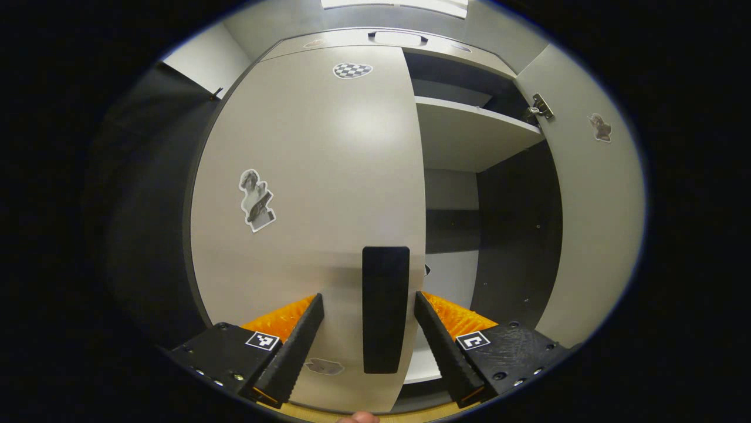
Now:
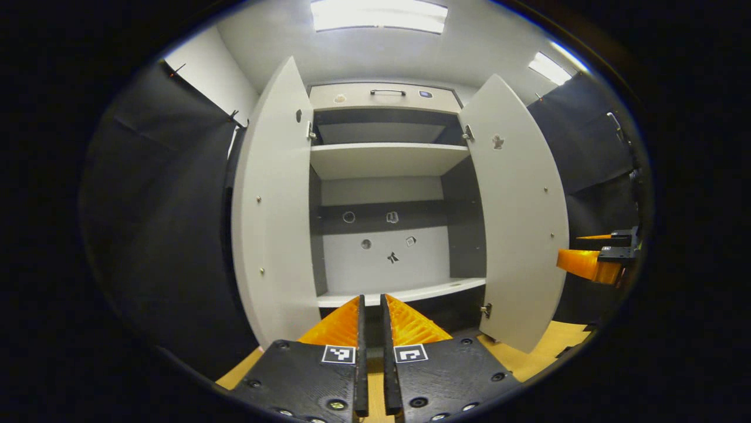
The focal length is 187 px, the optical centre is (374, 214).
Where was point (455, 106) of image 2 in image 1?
[506, 69]
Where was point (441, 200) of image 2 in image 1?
[475, 210]
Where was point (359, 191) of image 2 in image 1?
hidden
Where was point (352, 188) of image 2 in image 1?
hidden
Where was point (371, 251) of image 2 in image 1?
hidden
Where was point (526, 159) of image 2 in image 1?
out of view
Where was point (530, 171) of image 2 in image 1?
out of view
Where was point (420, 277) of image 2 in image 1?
hidden
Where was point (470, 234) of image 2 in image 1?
[517, 263]
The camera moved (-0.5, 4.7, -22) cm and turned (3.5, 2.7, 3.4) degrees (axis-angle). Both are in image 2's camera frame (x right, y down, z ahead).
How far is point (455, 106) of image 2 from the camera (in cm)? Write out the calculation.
Match in image 1: (506, 69)
Lens distortion: too large to triangulate
Depth ≈ 44.2 cm
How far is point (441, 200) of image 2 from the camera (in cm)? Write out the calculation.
Match in image 1: (475, 210)
Lens distortion: too large to triangulate
Depth ≈ 68.6 cm
